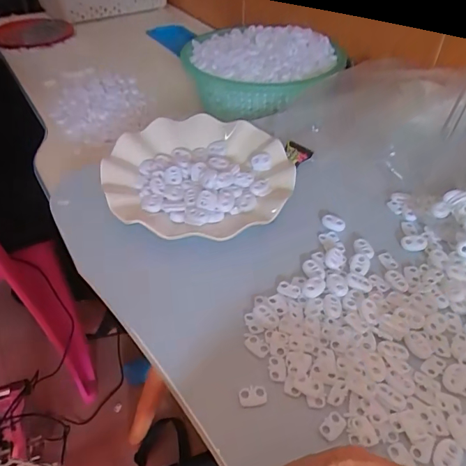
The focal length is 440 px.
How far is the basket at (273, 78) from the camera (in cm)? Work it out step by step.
Edges: (199, 98), (343, 50)
Physical size ≈ 22.1 cm
Size in the image = √((343 - 199)² + (98 - 50)²) = 152 px
Distance = focal length × physical size / size in the image = 440 × 22.1 / 152 = 64.0 cm
